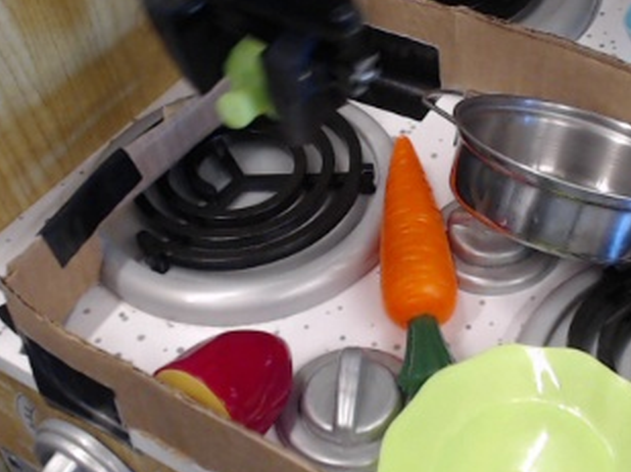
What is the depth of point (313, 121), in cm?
40.4
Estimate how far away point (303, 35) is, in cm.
37.8
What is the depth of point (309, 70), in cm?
38.1
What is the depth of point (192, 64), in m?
0.428
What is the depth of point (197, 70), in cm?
43.2
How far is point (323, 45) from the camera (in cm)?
38.2
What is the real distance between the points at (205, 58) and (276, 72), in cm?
5.6
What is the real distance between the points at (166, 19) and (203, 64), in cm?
2.9
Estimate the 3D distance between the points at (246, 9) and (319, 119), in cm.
4.7
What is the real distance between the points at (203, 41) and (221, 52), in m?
0.013
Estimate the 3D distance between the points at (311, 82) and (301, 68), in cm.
0.9
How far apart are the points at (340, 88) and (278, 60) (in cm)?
4.4
